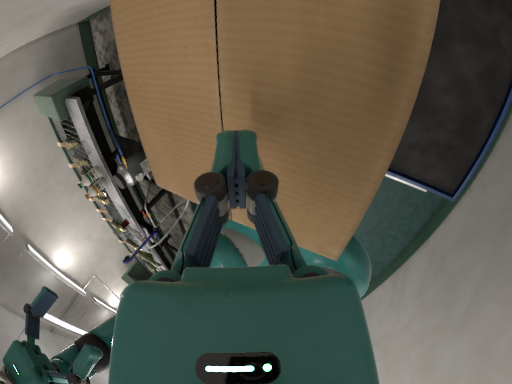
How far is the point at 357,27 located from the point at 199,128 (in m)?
0.16

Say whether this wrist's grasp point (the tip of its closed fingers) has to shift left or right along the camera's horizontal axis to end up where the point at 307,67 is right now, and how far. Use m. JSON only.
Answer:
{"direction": "right", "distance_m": 0.044}

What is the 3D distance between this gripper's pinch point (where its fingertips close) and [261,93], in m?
0.06

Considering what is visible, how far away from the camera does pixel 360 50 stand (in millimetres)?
101

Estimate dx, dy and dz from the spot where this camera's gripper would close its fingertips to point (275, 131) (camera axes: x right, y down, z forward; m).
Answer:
(0.026, -0.026, 0.032)

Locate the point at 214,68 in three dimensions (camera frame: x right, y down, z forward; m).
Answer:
(-0.032, -0.094, 0.152)

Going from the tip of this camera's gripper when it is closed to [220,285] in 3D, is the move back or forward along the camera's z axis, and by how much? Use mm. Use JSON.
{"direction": "back", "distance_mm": 78}

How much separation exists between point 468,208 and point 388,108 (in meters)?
1.28

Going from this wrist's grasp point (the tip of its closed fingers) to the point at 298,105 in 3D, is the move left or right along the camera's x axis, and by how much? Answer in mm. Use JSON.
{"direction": "right", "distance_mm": 40}

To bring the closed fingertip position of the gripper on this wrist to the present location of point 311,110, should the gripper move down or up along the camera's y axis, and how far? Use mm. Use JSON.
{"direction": "up", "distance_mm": 35}

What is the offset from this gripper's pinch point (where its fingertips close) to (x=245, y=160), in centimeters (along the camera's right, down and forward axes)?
(0.6, 0.4, -2.2)

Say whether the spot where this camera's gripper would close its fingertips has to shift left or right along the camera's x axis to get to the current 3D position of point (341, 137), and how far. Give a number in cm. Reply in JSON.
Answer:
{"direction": "right", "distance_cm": 7.0}

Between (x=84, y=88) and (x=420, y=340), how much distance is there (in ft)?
8.16

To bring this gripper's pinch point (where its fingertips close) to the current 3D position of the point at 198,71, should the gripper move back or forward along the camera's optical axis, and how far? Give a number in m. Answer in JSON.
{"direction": "forward", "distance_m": 0.025}

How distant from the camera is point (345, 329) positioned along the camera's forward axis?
0.148 feet

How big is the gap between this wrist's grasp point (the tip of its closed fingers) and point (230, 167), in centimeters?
2.6

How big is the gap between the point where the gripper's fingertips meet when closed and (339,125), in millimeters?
72

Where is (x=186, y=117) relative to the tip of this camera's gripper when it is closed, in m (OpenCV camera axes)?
(-0.055, -0.051, 0.065)

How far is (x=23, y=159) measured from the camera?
1.34 m

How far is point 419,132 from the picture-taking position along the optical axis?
0.30 metres
